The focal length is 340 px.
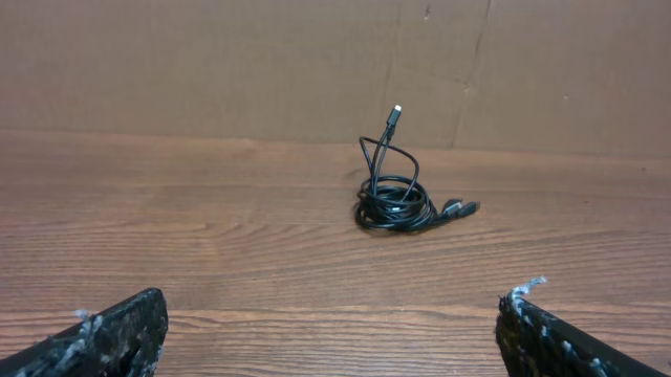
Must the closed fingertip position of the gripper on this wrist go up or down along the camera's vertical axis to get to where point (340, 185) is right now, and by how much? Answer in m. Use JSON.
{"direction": "up", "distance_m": 0.039}

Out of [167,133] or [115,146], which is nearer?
[115,146]

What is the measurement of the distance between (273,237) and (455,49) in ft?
1.424

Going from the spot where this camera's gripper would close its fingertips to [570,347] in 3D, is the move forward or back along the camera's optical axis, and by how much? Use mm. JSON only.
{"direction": "back", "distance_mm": 28}

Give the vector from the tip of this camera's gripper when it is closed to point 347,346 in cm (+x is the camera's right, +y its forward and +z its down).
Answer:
(1.0, 17.6, 9.1)

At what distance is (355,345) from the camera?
0.895ft

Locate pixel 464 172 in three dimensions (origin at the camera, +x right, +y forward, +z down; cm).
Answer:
(21.3, 56.1, -2.9)

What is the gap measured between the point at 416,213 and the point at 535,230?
0.530ft

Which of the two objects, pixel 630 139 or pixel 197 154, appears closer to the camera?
pixel 197 154

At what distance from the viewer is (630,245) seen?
421mm

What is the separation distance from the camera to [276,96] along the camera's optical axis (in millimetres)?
575

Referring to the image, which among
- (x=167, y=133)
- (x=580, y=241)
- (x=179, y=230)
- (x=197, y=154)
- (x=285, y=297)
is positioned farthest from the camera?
(x=167, y=133)

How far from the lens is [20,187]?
0.419 meters

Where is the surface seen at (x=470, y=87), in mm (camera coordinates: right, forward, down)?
(236, 597, -180)

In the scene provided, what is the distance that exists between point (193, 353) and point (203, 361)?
0.012 metres

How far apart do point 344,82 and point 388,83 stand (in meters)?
0.076

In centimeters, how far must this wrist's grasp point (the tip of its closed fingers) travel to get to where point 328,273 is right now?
24.7

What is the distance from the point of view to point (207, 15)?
50.7 cm

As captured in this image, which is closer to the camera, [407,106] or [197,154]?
[197,154]

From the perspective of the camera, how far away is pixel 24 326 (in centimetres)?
26.2

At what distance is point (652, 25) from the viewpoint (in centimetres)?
57.1

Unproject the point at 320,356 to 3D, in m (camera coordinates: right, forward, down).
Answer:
(-0.012, 0.262, 0.129)

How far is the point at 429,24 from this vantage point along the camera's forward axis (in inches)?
21.32

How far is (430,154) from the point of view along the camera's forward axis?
2.015 ft

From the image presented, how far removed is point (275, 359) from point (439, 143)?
50.6 cm

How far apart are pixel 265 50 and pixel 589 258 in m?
0.527

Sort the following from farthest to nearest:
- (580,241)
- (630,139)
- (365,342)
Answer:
(630,139)
(580,241)
(365,342)
